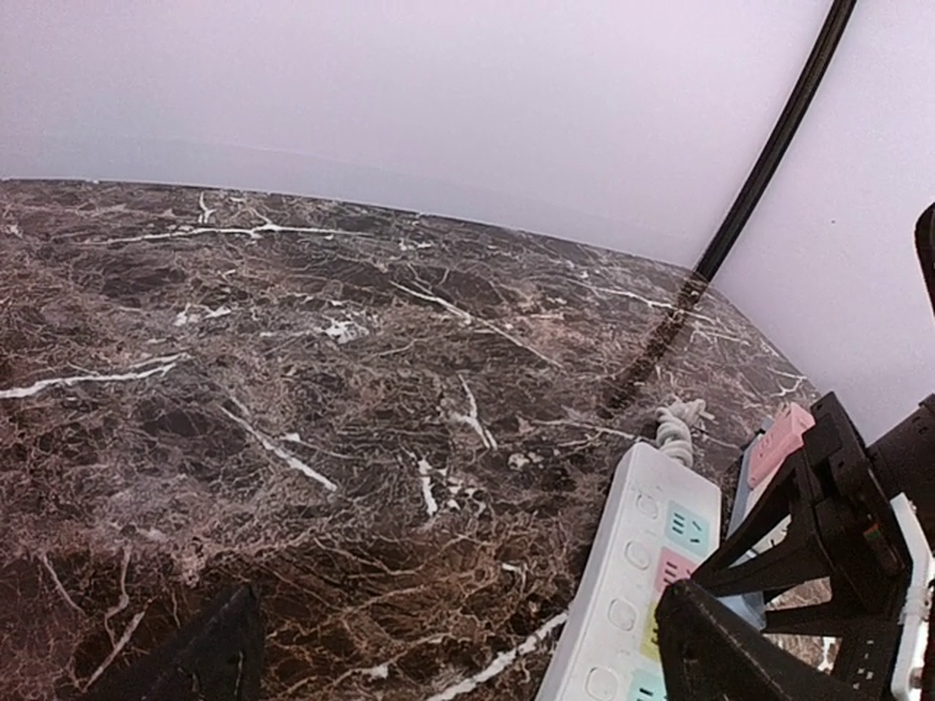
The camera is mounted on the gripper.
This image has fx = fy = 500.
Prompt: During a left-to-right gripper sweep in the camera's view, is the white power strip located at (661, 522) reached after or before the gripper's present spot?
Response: After

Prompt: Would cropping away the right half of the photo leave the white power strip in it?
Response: No

